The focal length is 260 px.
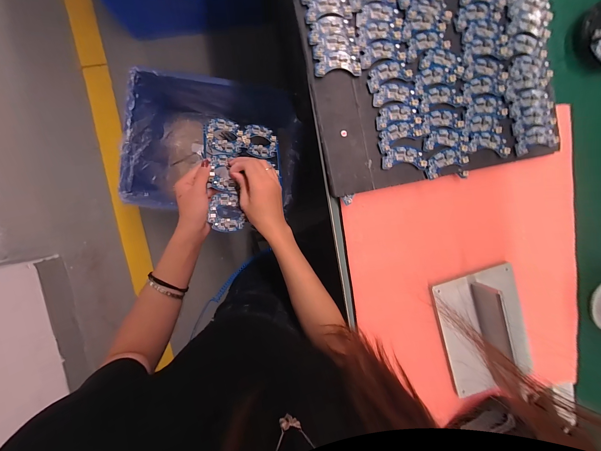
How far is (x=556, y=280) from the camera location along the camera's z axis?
1.484ft

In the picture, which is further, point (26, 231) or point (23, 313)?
point (26, 231)

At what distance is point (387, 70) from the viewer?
0.375m

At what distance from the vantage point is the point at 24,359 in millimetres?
841

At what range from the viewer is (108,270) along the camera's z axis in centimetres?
113.8

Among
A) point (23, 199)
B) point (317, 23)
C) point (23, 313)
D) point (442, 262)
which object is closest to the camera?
point (317, 23)

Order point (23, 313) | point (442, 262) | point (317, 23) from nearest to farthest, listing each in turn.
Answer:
1. point (317, 23)
2. point (442, 262)
3. point (23, 313)

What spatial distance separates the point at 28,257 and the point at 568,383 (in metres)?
1.704

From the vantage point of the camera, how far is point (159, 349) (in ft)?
1.229

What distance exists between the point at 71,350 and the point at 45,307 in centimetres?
21.0

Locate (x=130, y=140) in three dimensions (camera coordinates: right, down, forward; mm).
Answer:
(-519, -258, 796)

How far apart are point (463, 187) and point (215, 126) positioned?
0.430 metres

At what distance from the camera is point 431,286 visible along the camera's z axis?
1.394 feet

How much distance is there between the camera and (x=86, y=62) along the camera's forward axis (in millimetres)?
1021

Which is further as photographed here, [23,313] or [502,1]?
[23,313]

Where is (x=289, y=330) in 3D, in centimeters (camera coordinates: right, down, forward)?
(-2.0, 18.8, 46.6)

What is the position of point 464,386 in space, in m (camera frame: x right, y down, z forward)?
(0.272, 0.267, 0.431)

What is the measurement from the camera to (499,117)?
38.6 cm

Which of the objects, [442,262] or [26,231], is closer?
[442,262]

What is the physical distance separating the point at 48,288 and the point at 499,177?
4.682ft

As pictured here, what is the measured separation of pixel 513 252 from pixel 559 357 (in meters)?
0.219

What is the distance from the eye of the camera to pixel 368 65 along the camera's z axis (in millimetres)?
377

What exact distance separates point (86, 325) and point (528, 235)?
147.8 centimetres
